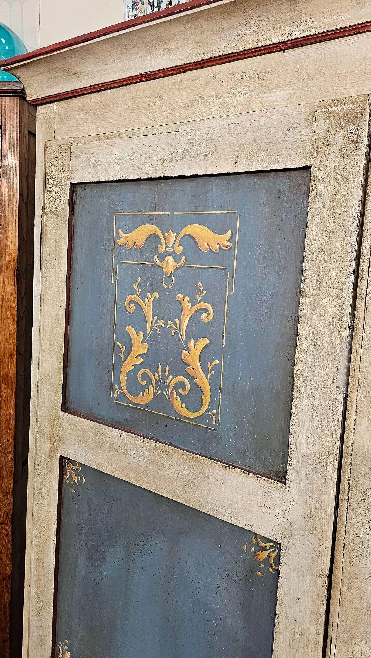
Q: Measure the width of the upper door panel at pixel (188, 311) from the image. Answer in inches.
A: approx. 17.3 in
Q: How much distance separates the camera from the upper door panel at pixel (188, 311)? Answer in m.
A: approx. 1.259 m
